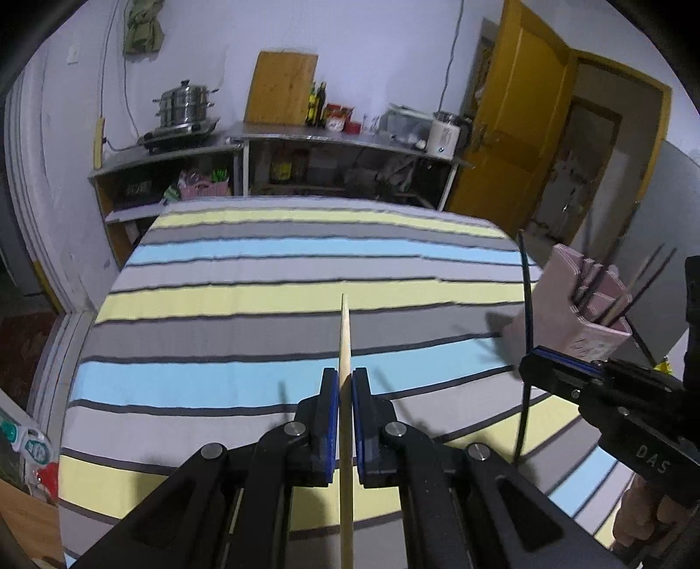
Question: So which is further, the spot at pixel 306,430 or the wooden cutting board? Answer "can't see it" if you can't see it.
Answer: wooden cutting board

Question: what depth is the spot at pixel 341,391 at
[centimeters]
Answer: 11.1

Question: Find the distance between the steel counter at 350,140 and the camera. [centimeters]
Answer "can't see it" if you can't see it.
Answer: 100.5

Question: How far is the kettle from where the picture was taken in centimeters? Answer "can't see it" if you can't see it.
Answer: 100.4

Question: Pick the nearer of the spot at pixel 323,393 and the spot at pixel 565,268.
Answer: spot at pixel 323,393

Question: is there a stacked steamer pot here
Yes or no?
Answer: Yes.

